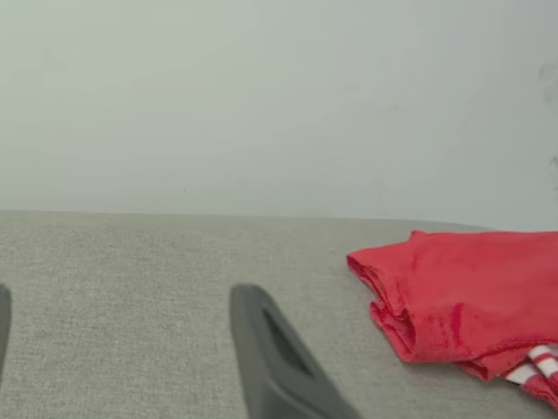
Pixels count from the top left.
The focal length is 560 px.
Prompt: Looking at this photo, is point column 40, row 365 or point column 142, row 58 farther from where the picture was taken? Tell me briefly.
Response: Looks like point column 142, row 58.

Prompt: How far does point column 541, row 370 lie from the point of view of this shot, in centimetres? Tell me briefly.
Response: 33.1 centimetres or so.

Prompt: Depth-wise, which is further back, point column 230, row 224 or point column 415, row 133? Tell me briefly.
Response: point column 415, row 133

